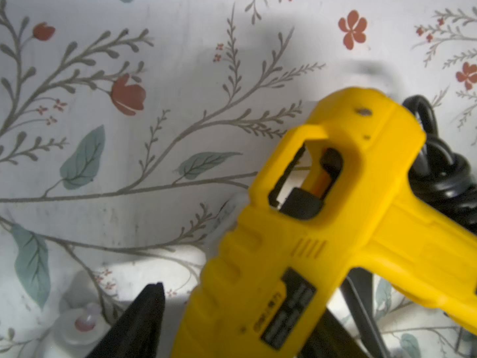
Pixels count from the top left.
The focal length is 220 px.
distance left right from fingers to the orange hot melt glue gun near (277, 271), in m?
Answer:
right by 0.015
